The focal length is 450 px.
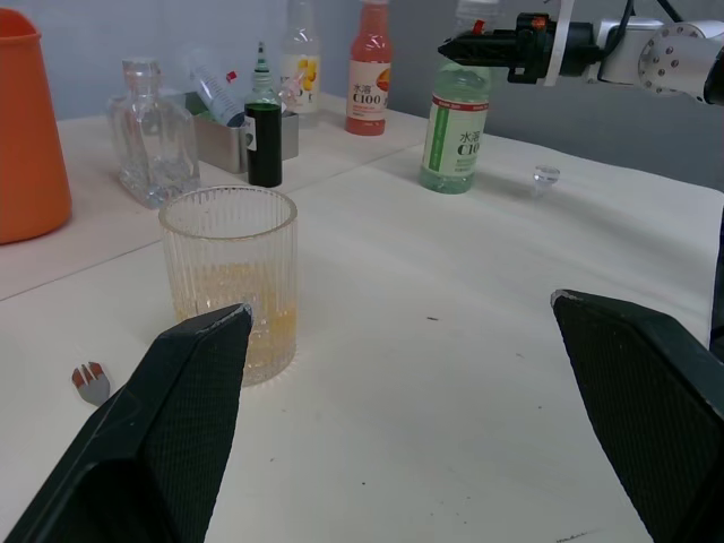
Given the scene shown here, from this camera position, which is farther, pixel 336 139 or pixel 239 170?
pixel 336 139

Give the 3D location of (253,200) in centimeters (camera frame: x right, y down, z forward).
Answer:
(-6.0, -4.1, 25.7)

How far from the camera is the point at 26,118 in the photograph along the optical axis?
0.325 meters

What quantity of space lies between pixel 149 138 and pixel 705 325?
0.477 m

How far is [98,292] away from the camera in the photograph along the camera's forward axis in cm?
31.1

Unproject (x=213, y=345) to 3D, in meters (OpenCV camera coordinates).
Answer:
(-0.026, 0.013, 0.079)

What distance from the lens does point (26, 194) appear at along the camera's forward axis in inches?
13.43

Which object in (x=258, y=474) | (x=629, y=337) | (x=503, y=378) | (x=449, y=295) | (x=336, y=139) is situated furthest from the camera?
(x=336, y=139)

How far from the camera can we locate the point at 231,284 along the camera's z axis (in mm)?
214

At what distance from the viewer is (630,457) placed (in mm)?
74

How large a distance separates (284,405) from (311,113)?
0.542m

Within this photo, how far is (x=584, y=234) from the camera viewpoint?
1.481 feet

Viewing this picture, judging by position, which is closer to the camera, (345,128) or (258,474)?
(258,474)

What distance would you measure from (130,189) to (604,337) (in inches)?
17.57

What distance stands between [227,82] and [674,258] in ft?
1.795

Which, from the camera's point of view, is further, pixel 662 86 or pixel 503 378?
pixel 662 86

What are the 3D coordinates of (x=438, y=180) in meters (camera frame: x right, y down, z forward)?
(0.091, -0.104, 0.509)

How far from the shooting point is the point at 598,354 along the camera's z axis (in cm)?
8.3

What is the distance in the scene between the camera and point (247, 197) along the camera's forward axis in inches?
10.11

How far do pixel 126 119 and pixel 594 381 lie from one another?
1.388 feet

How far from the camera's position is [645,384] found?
0.069 m

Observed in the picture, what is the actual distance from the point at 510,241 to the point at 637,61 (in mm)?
195

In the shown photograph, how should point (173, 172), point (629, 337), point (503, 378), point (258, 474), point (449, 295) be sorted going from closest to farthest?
point (629, 337) → point (258, 474) → point (503, 378) → point (449, 295) → point (173, 172)
